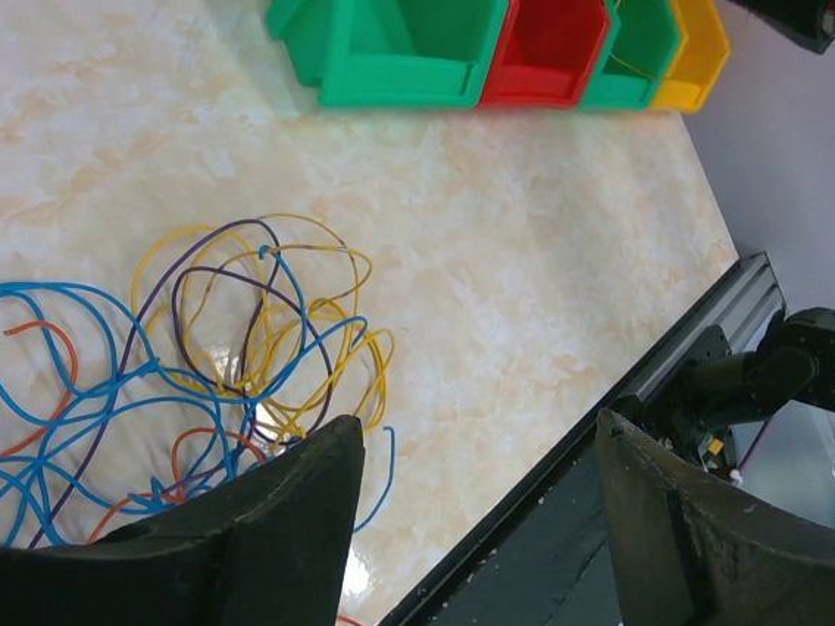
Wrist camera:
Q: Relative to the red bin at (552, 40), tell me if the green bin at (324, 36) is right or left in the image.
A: Left
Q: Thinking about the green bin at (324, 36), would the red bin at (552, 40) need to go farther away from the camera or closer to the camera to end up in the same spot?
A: Closer
